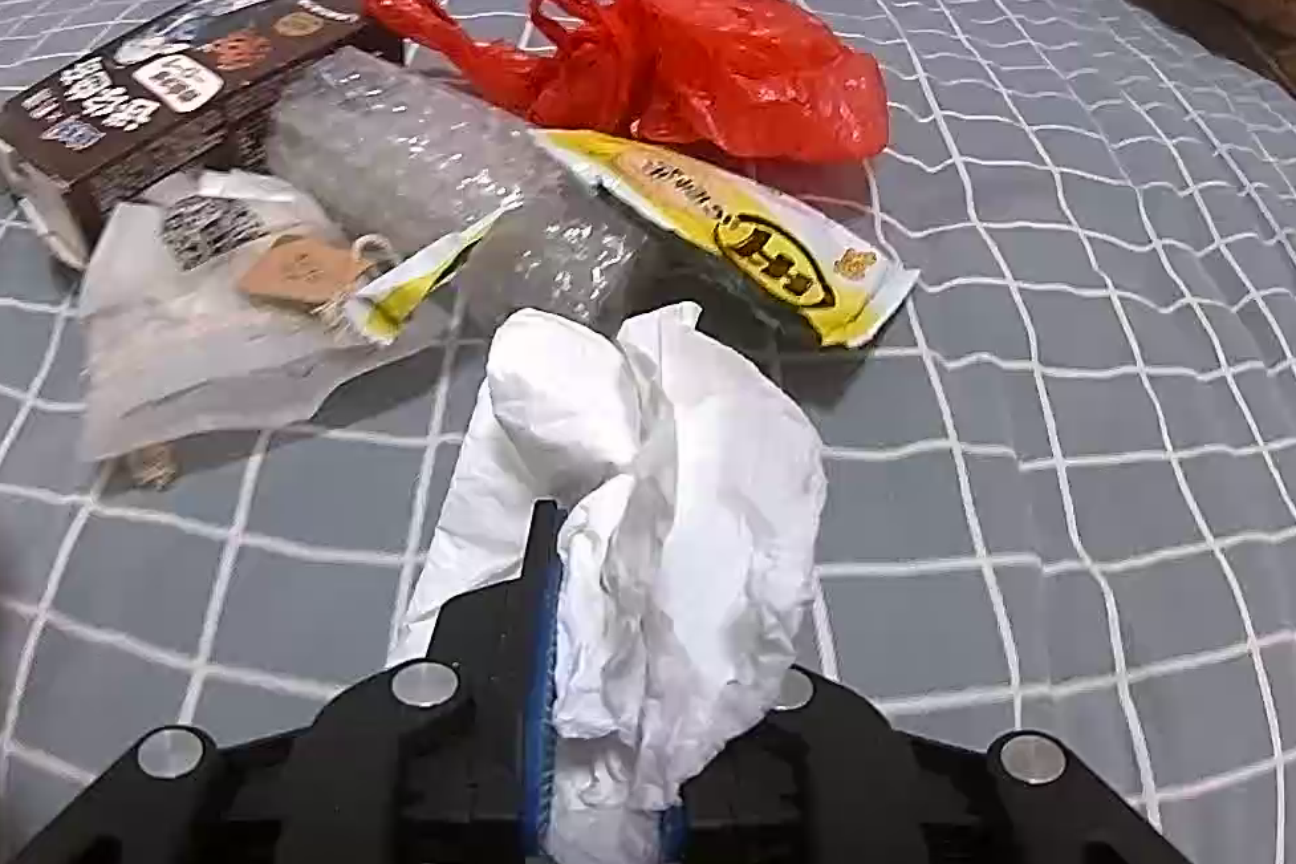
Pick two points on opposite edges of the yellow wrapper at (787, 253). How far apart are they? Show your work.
Actual size ≈ 10.3 cm
Edges: (614, 137), (888, 321)
Size in pixels = √((888 − 614)² + (321 − 137)²) = 330 px
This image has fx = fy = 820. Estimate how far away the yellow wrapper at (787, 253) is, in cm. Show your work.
Depth = focal length × actual size ÷ size in pixels = 820 × 10.3 ÷ 330 = 25.6 cm
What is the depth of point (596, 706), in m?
0.080
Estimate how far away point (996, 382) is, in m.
0.244
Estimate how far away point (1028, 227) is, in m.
0.301
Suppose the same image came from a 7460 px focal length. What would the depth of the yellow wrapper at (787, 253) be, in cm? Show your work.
Depth = focal length × actual size ÷ size in pixels = 7460 × 10.3 ÷ 330 = 232.8 cm
